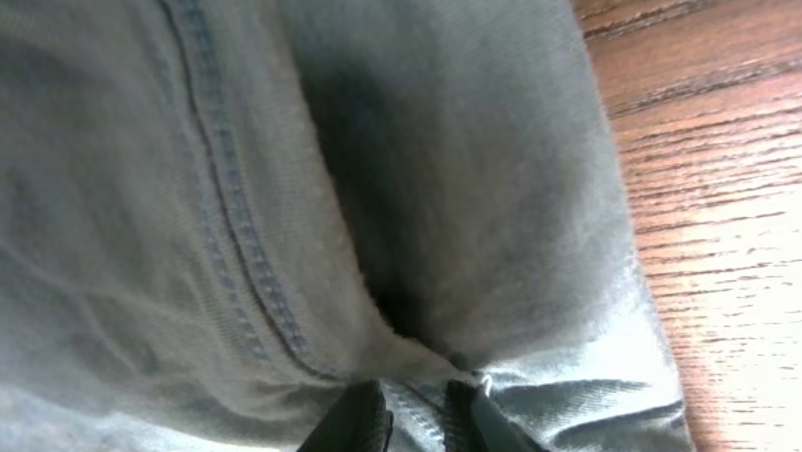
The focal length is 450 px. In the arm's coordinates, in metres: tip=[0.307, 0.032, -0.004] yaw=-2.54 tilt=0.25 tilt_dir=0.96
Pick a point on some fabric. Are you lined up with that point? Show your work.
Fabric: at (301, 205)
Spot straight below the gripper: (411, 395)
Error right in the picture ≈ -0.020 m
Error up in the picture ≈ 0.044 m
Picture right, in the arm's axes = (cos(yaw), sin(yaw)) = (cos(-2.54), sin(-2.54)) = (-0.824, -0.566)
Picture up, in the arm's axes = (-sin(yaw), cos(yaw)) = (0.566, -0.824)
Move = error right × picture right + error up × picture up = -0.020 × (-0.824, -0.566) + 0.044 × (0.566, -0.824) = (0.041, -0.025) m
Goal = tip + move = (0.307, 0.032) + (0.041, -0.025) = (0.348, 0.007) m
Distance to move = √(0.041² + (-0.025)²) = 0.048 m
Lined up (within 0.02 m)? 0.048 ≥ 0.02, so no
